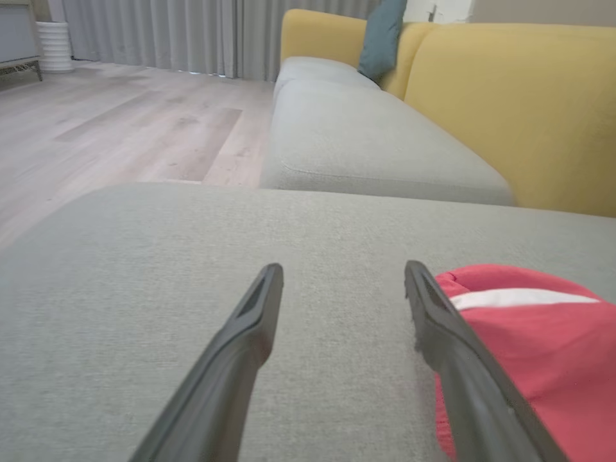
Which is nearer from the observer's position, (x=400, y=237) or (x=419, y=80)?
(x=400, y=237)

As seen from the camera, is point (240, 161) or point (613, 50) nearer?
point (613, 50)

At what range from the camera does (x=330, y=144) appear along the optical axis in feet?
2.233

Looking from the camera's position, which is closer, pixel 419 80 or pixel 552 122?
pixel 552 122

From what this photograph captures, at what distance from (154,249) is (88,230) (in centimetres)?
8.7

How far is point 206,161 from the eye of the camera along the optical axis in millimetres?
1469

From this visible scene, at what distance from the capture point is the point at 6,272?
28.5 cm

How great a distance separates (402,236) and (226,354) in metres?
0.305

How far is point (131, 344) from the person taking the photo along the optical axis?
0.717 feet

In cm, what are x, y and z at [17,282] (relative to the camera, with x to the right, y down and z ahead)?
(-23.8, 4.2, 27.1)

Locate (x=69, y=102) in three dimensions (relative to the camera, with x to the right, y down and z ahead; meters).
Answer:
(-1.441, -0.776, 2.034)

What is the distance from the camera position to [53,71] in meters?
2.707

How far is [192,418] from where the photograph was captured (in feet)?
0.185

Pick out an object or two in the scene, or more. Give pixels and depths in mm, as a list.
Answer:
- garment (573, 360): 143 mm

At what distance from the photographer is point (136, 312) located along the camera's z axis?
0.791 ft

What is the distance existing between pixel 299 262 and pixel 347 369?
117mm

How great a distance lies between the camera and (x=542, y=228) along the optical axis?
39.8 centimetres

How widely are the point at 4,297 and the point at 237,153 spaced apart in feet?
4.632
